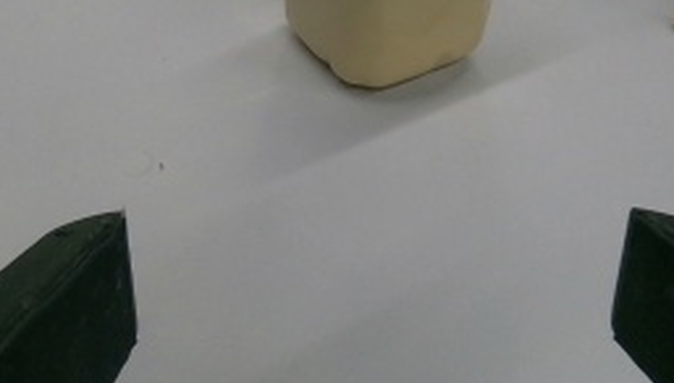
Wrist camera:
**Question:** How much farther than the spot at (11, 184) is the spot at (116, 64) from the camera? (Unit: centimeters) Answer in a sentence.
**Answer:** That's about 5.5 centimetres.

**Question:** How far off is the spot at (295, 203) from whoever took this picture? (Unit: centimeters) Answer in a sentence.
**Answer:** It's about 22.5 centimetres away.

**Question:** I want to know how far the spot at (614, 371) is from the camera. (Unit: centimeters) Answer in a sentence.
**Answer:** It's about 18.3 centimetres away.

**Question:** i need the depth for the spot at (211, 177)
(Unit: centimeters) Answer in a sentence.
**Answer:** That's 23.2 centimetres.

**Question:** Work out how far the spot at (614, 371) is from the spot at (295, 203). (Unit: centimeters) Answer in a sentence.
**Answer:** It's about 12.5 centimetres.

